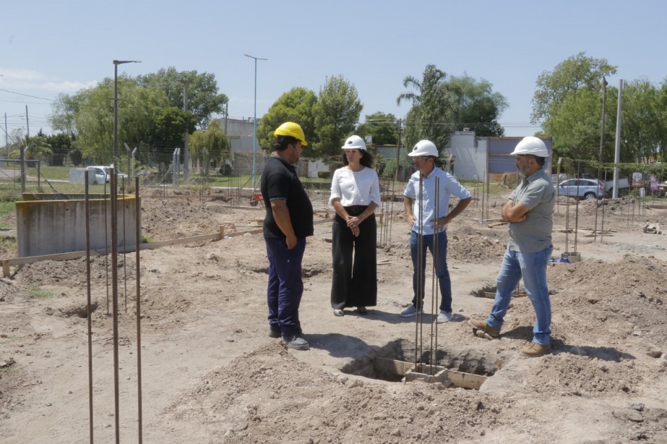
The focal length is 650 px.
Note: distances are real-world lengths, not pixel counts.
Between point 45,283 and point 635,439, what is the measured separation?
264 inches

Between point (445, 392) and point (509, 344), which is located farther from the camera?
point (509, 344)

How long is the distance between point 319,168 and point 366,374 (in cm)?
4687

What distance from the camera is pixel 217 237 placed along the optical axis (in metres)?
12.0

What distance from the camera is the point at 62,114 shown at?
6297 cm

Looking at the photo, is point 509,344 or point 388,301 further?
point 388,301

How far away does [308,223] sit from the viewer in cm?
555

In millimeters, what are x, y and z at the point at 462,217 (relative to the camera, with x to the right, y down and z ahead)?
(4200, -138, 21109)

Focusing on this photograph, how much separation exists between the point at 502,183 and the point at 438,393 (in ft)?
128

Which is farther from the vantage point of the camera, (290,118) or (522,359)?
(290,118)

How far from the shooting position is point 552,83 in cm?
6266

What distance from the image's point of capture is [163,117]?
44.9 m

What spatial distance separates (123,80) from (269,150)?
16.7m

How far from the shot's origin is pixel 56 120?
63000mm

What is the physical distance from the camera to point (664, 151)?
132 ft

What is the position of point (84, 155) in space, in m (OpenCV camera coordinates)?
(-15.91, -4.22, 41.50)

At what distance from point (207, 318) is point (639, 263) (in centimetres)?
547

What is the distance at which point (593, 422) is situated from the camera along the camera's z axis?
409cm

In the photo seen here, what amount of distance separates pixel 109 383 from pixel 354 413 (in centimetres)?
194

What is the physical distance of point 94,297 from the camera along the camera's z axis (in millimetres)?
7285

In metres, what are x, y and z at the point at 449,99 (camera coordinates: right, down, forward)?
(8.06, -8.51, 45.06)

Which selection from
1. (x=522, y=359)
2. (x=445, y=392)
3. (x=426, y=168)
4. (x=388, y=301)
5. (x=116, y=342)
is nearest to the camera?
(x=116, y=342)

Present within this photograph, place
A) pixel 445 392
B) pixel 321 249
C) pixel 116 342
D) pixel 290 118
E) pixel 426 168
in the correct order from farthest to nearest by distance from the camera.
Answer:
pixel 290 118
pixel 321 249
pixel 426 168
pixel 445 392
pixel 116 342
